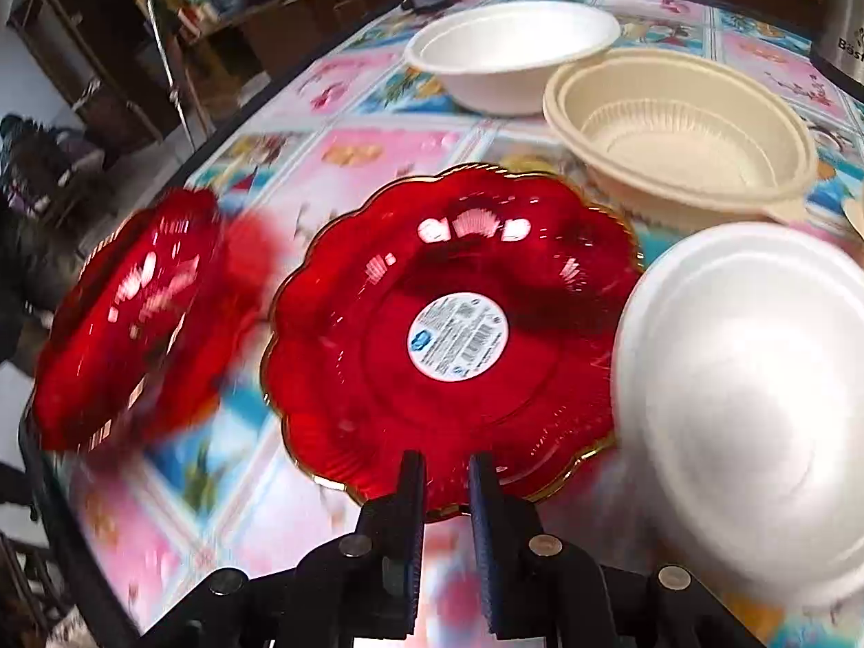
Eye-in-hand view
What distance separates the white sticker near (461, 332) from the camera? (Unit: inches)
7.0 in or so.
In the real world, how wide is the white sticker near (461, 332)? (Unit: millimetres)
Around 43 mm, I'd say.
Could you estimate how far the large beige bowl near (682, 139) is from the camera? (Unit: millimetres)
It's about 205 mm away.
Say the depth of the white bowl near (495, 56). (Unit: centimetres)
I'd estimate 27.9 cm.
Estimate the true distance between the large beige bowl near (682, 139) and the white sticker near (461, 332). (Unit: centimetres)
Close to 18.8 cm.
